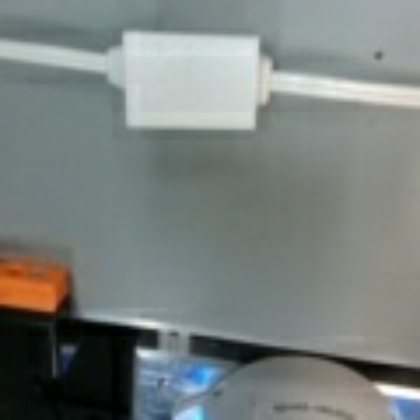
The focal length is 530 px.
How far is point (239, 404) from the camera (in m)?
0.355
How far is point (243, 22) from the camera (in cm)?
18.9
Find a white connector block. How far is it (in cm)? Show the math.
Position in the image: (173, 82)
Opposite edges: (127, 80), (257, 80)
Size in pixels = 257 - 127 = 130 px
Real size ≈ 4.3 cm
Depth = focal length × real size / size in pixels = 530 × 4.3 / 130 = 17.5 cm
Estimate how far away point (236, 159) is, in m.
0.211
